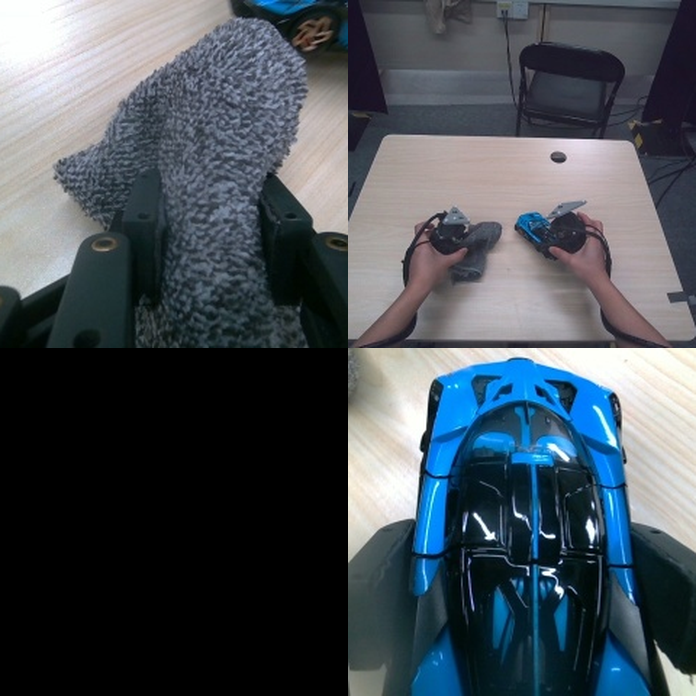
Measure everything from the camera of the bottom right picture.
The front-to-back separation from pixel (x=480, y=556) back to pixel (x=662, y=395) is 99 mm.
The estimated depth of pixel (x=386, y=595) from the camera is 64 mm.
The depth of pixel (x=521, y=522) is 73 mm.
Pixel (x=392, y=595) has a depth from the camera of 66 mm.
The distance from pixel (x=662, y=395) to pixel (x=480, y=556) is 147 mm.
